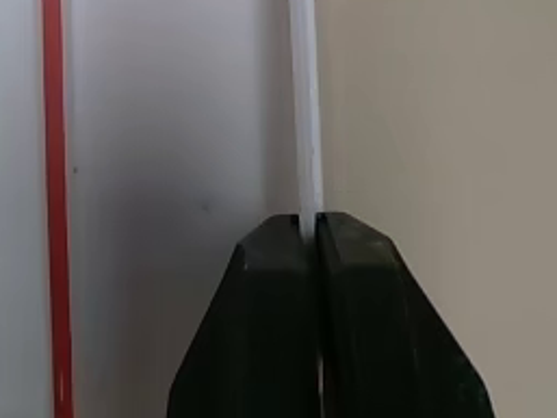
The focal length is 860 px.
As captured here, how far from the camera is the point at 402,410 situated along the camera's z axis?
79 mm

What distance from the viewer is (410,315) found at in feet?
0.298

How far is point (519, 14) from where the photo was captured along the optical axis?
0.459 feet

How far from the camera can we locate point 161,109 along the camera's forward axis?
0.132 metres

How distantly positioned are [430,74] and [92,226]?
2.32 inches

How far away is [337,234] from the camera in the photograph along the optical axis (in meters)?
0.107

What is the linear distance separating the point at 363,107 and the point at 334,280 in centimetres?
4.9

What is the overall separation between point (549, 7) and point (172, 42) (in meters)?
0.061

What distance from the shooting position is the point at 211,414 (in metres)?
0.080

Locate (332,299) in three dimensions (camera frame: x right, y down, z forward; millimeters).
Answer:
(6, 10, 95)

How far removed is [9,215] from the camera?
12.6 cm

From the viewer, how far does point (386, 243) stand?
10.4cm

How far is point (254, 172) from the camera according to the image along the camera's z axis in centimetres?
13.1

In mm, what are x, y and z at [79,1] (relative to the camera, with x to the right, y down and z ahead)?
(-32, -33, 135)

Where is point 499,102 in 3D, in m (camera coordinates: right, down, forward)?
(0.035, -0.017, 0.139)
